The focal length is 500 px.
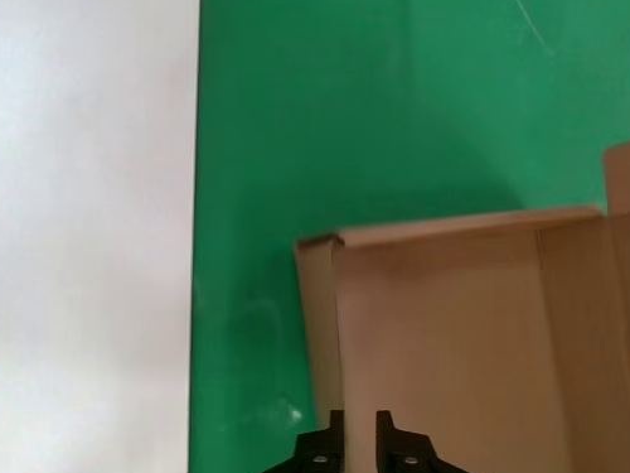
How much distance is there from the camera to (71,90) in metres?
0.213

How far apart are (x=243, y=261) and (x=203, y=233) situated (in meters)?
0.022

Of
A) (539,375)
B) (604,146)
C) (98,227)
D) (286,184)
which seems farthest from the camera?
(604,146)

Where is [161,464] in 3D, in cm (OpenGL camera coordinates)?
(-6.5, -9.8, -21.2)

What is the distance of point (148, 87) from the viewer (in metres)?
0.224

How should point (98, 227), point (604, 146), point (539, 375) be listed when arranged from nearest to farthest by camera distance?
1. point (98, 227)
2. point (539, 375)
3. point (604, 146)

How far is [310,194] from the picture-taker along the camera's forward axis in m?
0.245

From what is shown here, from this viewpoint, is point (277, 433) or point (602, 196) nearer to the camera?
point (277, 433)

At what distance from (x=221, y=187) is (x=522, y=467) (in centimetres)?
22.3

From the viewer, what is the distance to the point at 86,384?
0.672 ft

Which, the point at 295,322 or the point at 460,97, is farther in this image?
the point at 460,97

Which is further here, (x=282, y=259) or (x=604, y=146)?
(x=604, y=146)

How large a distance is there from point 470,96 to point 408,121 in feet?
0.150

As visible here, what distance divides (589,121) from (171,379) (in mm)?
292

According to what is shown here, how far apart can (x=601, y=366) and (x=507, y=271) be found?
0.069 meters

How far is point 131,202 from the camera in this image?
217 millimetres

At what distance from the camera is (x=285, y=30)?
24.8 cm

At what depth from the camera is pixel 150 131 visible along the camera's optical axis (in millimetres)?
223

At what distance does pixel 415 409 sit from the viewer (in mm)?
251

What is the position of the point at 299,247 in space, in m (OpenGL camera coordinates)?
(-0.007, -0.006, -0.237)

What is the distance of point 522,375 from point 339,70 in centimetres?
19.6

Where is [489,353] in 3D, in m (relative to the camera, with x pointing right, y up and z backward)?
(0.097, -0.065, -0.267)

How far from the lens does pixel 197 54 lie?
23.3 centimetres
